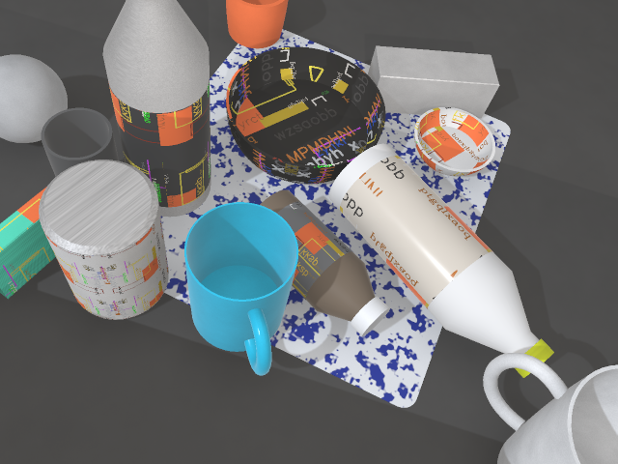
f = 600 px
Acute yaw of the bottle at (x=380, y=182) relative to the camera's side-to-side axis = 52 degrees
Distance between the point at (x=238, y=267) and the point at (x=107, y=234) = 0.14 metres
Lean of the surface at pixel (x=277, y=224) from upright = 1 degree
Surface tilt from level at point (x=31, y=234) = 90 degrees
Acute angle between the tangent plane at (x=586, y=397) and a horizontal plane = 86 degrees
